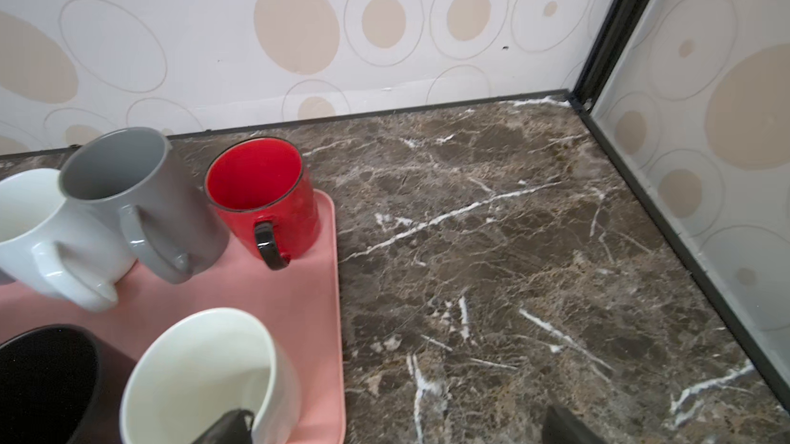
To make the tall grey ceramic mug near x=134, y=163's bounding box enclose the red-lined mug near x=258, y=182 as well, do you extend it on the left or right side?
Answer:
right
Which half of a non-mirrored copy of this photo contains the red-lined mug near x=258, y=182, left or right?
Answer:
left
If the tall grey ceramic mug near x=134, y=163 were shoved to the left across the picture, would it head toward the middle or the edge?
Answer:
the edge
